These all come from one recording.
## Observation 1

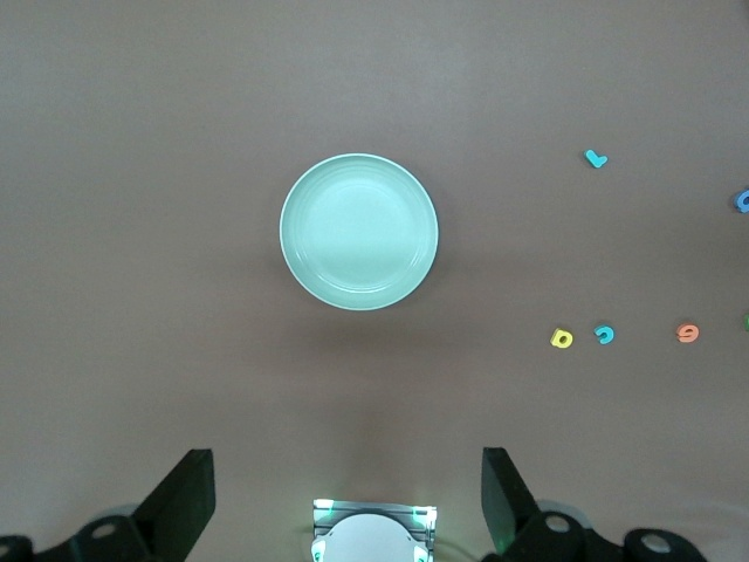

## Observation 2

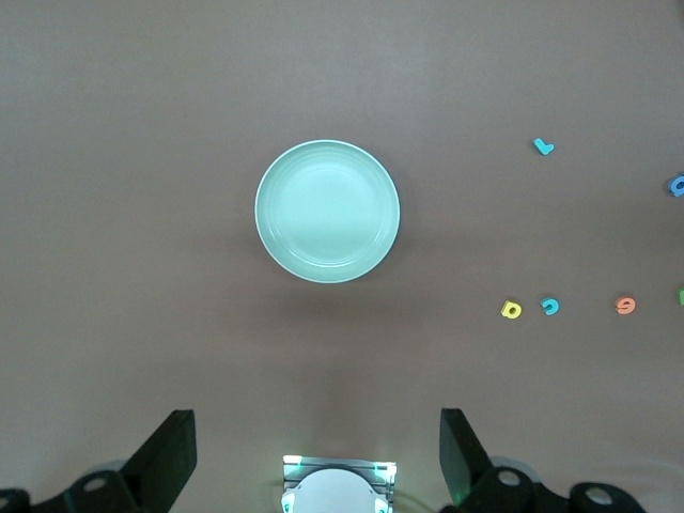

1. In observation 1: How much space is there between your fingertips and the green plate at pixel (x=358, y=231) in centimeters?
44.2
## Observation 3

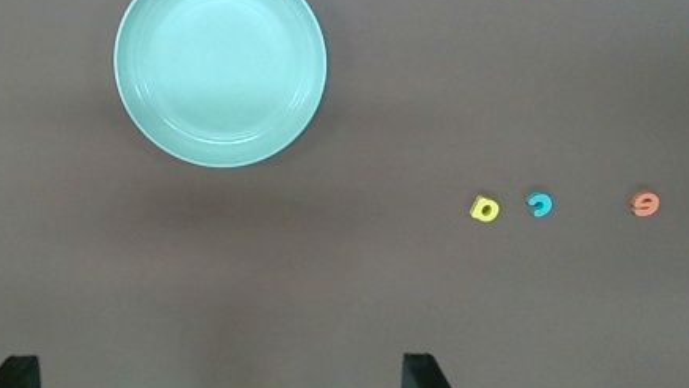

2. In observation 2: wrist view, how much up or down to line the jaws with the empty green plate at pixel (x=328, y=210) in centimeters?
9.7 up
